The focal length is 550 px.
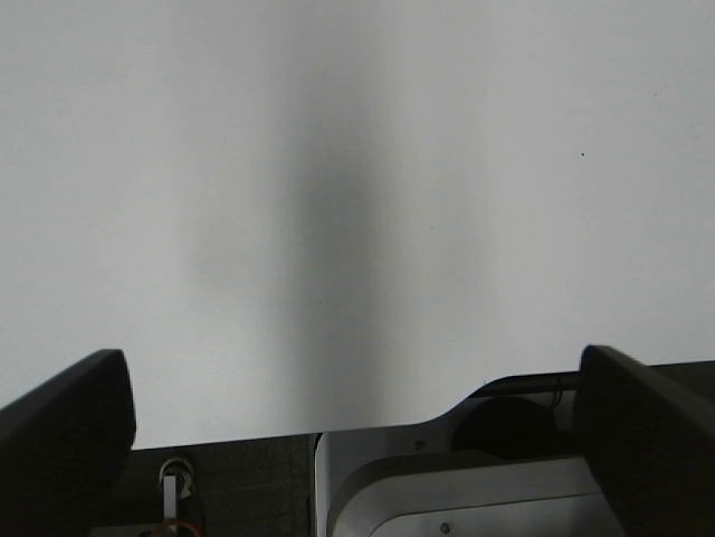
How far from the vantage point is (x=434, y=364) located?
31.3cm

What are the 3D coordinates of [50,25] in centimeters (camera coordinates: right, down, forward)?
(-15.3, -11.0, 28.0)

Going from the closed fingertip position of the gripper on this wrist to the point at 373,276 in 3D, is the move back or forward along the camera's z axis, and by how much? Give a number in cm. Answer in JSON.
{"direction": "forward", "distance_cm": 18.6}

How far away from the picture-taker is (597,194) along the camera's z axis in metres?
0.329

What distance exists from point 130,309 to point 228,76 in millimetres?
132

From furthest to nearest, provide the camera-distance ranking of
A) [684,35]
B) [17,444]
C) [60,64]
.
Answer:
1. [684,35]
2. [60,64]
3. [17,444]

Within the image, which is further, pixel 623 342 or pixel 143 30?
pixel 623 342

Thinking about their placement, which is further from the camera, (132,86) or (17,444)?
(132,86)

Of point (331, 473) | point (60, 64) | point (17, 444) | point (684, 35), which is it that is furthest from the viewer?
point (331, 473)

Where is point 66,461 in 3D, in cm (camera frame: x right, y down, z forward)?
(-4.9, 3.7, 9.5)

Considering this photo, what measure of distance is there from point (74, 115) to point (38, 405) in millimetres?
230

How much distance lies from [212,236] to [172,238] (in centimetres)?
2.0

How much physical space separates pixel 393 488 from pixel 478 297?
0.256 m

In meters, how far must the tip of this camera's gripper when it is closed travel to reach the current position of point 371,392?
0.193

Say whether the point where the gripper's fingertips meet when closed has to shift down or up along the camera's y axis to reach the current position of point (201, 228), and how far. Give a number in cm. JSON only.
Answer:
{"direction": "up", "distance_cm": 4.0}

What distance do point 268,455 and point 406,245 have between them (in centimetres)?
87.5

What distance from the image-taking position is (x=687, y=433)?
86 millimetres

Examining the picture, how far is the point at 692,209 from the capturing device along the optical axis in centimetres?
34.0

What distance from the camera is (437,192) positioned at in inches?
12.31

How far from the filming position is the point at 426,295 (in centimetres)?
31.2

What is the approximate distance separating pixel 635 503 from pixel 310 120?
0.243m

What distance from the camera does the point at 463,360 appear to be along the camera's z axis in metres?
0.315

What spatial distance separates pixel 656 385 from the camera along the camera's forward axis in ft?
0.323

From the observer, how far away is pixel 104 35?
0.284m

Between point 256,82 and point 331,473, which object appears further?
point 331,473

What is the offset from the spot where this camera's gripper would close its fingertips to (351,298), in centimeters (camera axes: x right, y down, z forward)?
(-0.2, -0.2, 18.4)

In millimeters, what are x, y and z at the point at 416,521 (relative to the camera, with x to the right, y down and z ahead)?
(53, 239, 479)
